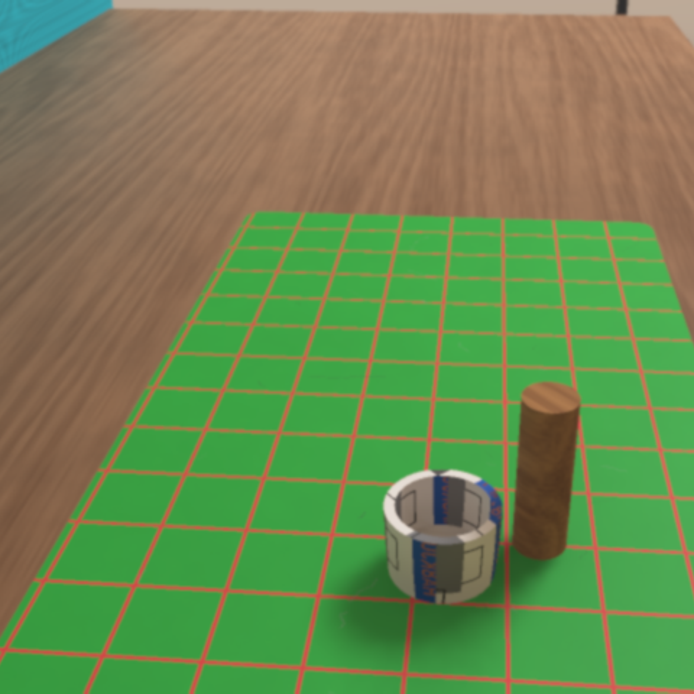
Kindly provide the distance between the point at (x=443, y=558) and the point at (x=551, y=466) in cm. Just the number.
5.5
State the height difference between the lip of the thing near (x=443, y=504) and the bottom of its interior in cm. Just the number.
2.5
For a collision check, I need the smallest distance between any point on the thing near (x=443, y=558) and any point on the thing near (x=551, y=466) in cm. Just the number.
0.9
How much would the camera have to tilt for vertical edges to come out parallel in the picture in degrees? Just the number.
29
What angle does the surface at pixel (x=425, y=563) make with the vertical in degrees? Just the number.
2
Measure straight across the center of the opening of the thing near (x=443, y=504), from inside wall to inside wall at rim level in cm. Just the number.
3.8
